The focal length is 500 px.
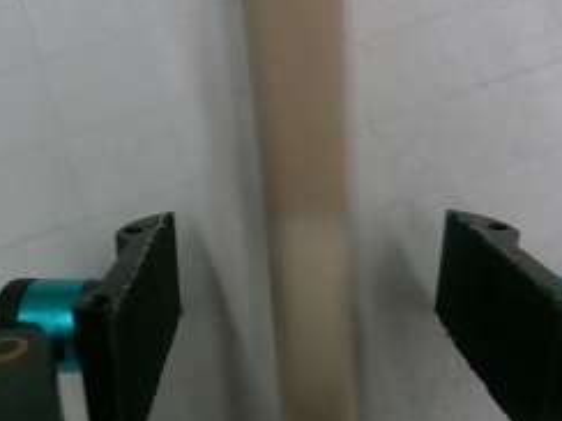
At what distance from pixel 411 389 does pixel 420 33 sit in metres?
0.08

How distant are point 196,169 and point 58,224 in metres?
0.03

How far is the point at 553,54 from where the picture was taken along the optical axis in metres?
0.11

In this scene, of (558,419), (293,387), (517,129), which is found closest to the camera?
(558,419)

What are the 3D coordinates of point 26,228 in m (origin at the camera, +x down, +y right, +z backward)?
(0.004, -0.053, -0.101)

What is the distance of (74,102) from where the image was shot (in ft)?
0.35

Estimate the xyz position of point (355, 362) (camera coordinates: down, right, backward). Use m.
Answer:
(0.029, 0.014, -0.095)

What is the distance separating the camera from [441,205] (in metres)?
0.11

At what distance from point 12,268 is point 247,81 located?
2.47 inches

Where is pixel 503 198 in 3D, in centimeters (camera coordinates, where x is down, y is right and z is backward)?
(-0.2, 4.6, -10.7)

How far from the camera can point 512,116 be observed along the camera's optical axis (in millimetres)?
111

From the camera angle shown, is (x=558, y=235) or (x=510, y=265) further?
(x=558, y=235)

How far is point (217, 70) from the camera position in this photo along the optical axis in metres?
0.11

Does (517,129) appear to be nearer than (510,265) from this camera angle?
No

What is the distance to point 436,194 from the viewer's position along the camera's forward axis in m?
0.11

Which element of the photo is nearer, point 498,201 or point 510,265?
point 510,265

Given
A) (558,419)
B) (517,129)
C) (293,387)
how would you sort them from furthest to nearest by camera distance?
(517,129)
(293,387)
(558,419)

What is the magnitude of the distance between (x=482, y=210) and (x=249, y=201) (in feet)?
0.16

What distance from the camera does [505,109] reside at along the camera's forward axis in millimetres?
111

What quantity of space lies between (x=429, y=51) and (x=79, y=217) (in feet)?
0.27

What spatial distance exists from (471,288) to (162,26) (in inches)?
3.30

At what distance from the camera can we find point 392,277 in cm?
10.2

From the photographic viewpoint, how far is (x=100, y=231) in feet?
0.33
